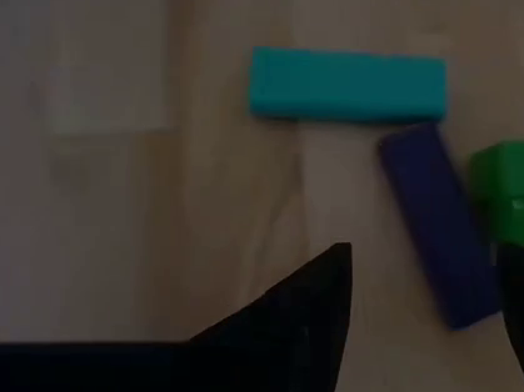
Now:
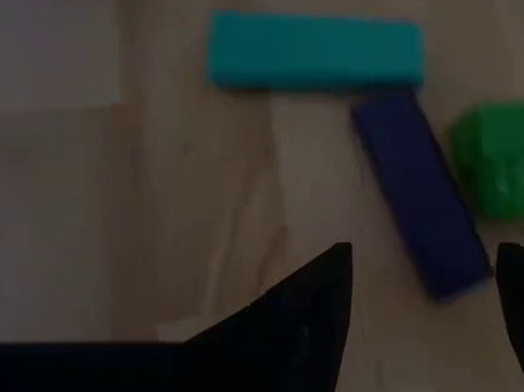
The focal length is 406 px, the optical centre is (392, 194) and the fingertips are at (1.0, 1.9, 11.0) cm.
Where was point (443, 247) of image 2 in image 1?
[460, 276]
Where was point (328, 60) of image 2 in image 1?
[357, 94]
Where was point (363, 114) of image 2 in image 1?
[387, 145]
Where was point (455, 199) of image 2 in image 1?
[474, 229]
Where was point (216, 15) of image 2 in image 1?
[257, 50]
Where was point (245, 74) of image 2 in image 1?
[281, 105]
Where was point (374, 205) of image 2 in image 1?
[395, 231]
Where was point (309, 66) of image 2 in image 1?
[340, 99]
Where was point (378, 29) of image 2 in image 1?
[405, 66]
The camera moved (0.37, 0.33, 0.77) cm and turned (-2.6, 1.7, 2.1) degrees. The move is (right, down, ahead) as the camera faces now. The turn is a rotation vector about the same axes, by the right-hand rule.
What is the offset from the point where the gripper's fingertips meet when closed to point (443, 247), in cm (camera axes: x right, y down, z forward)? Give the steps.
In image 1: (460, 276)
Lens distortion: small
Corrected for the turn = (460, 276) rotated by (2.6, -1.7, -2.1) degrees = (450, 254)
Disparity in x = 450 - 443 = 7 px, too small to triangulate
Depth by eye ≈ 14.0 cm
Right of the camera = (x - centre x) · depth / focal length = (443 - 392) · 14.0 / 406 = 1.8 cm
Down from the camera = (y - centre y) · depth / focal length = (247 - 194) · 14.0 / 406 = 1.8 cm
Offset = (right, down, depth) - fingertips = (1.8, 1.8, 14.0) - (1.0, 1.9, 11.0) = (0.8, -0.1, 3.0) cm
Would the fingertips close on that exact spot? no
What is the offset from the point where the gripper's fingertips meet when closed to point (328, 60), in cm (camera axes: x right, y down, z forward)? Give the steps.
In image 1: (357, 94)
Lens distortion: small
Corrected for the turn = (357, 94) rotated by (2.6, -1.7, -2.1) degrees = (340, 75)
Disparity in y = 75 - 60 = 15 px
Pixels from centre = 75 - 194 = -119 px
Depth = (focal length · move down - pixels from centre · move ahead) / disparity = (406 · 0.33 - (-119) · 0.77) / 15 = (133.98 - (-91.63)) / 15 = 225.61 / 15 = 15.0 cm
Right of the camera = (x - centre x) · depth / focal length = (328 - 392) · 15.0 / 406 = -2.4 cm
Down from the camera = (y - centre y) · depth / focal length = (60 - 194) · 15.0 / 406 = -5.0 cm
Offset = (right, down, depth) - fingertips = (-2.4, -5.0, 15.0) - (1.0, 1.9, 11.0) = (-3.4, -6.9, 4.0) cm
Would the fingertips close on that exact spot? no
